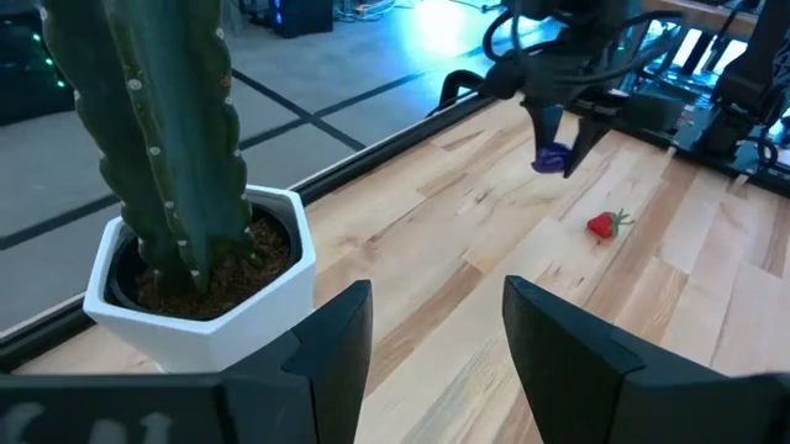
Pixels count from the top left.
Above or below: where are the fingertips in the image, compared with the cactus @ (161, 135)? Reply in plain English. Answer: In the image, the fingertips are below the cactus @ (161, 135).
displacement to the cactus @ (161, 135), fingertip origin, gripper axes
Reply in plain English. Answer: To get to the cactus @ (161, 135): 11.5 centimetres to the left, 3.3 centimetres up and 8.1 centimetres forward.
